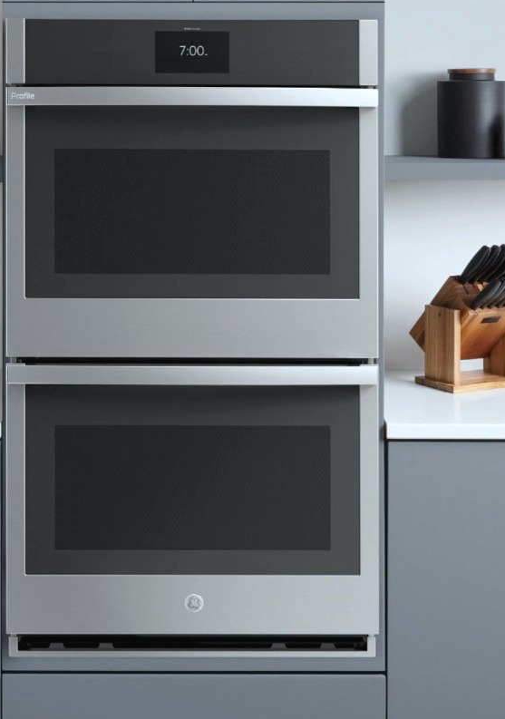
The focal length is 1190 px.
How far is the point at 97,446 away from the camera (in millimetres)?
2183

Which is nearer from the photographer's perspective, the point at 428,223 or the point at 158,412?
the point at 158,412

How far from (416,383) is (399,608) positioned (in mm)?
549

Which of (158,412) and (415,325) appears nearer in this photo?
(158,412)

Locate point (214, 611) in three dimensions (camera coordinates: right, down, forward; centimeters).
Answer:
(-7, 46, 221)

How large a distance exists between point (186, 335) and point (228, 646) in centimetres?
59

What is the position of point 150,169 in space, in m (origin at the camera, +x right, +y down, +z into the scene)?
(-0.18, -0.34, 2.13)

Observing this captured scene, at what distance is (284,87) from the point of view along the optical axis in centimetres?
212

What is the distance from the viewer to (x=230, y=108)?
2.12 m

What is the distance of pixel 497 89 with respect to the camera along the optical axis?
2.60m

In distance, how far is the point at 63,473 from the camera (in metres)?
2.19

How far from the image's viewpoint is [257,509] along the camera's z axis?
221 cm

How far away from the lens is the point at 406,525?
7.32 ft

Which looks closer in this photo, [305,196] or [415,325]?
[305,196]

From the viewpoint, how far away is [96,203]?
214 cm

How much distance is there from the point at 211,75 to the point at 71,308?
0.49 metres

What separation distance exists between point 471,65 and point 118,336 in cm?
114

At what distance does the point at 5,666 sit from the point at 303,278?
911 mm

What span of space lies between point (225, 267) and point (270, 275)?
8 centimetres

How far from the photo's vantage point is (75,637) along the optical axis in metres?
2.23

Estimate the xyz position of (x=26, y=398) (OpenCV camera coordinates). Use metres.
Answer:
(-0.41, 0.07, 2.16)
